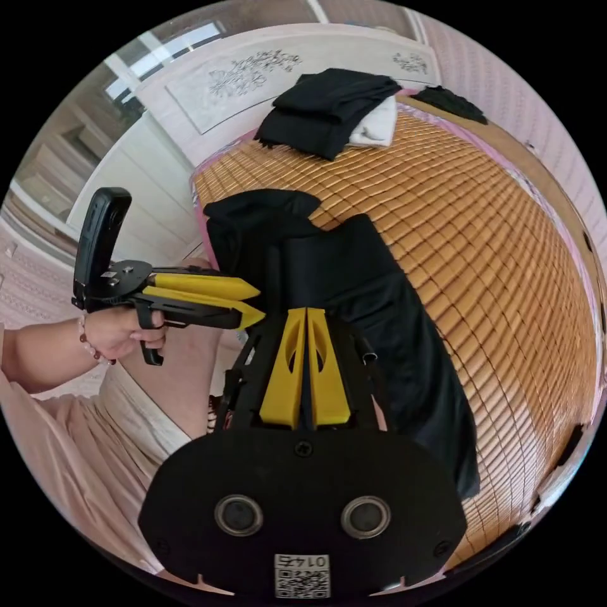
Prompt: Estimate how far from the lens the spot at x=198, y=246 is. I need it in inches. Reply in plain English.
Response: Measured from the camera, the spot at x=198, y=246 is 44.0 inches away.

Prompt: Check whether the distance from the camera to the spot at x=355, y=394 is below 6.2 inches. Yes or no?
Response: yes

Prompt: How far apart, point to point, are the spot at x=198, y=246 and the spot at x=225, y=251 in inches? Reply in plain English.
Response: The spot at x=198, y=246 and the spot at x=225, y=251 are 43.2 inches apart.

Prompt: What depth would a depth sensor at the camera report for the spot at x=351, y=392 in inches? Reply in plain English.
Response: The range from the camera to the spot at x=351, y=392 is 2.6 inches.

